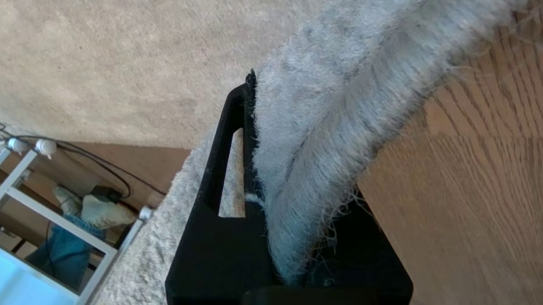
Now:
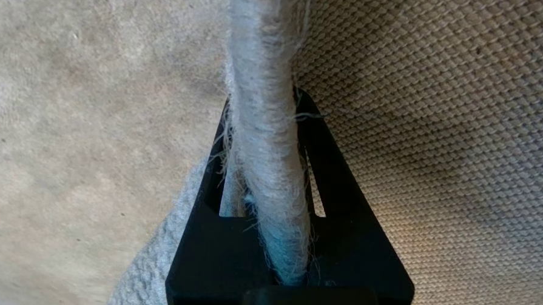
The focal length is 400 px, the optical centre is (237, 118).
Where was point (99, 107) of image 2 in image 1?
out of view
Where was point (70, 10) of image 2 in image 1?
out of view
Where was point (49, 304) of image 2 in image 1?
[56, 124]
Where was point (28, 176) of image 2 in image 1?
[14, 9]
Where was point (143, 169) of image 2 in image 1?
[82, 9]
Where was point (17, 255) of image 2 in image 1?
[25, 78]
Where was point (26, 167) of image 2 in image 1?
[12, 1]
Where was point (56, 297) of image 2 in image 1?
[59, 118]
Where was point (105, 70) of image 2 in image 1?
out of view
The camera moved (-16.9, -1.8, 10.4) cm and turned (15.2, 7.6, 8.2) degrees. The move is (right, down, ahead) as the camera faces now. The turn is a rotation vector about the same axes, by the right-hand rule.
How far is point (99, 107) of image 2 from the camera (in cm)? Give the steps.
Same point in image 1: out of view, so can't triangulate
Depth by eye ≈ 30.2 cm
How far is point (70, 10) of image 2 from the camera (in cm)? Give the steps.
Same point in image 1: out of view, so can't triangulate
Depth by eye ≈ 24.8 cm
